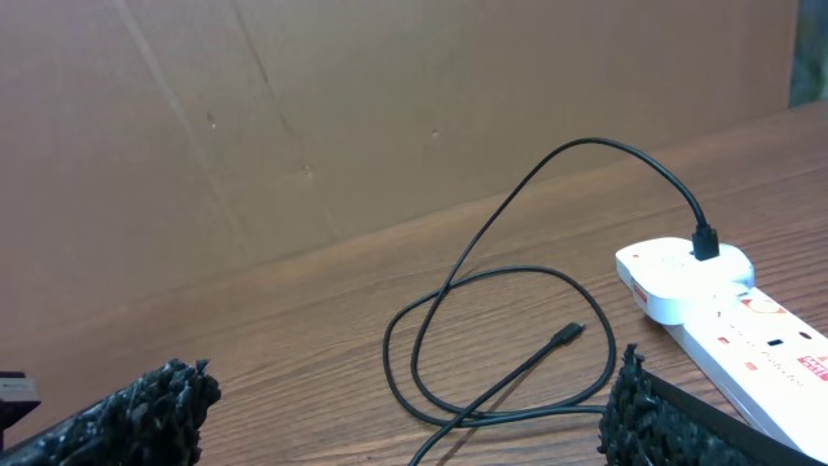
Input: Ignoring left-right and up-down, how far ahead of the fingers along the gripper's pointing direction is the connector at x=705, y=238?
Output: Looks like 7.0 inches.
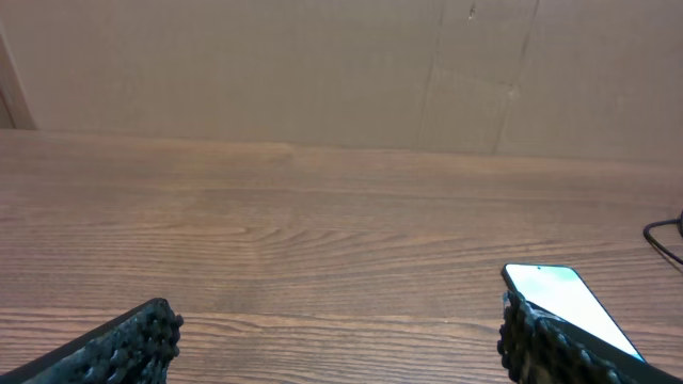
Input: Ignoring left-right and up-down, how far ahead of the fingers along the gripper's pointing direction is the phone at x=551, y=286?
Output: Looks like 7.6 inches.
